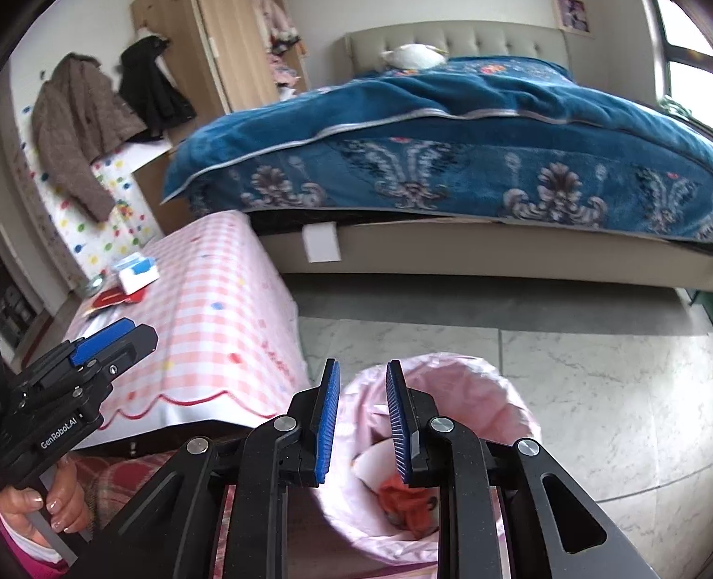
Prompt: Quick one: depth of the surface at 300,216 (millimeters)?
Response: It's roughly 651 mm from the lens.

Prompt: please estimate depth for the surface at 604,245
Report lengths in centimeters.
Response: Approximately 46.1 cm.

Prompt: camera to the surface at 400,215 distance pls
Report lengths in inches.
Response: Maybe 23.3 in.

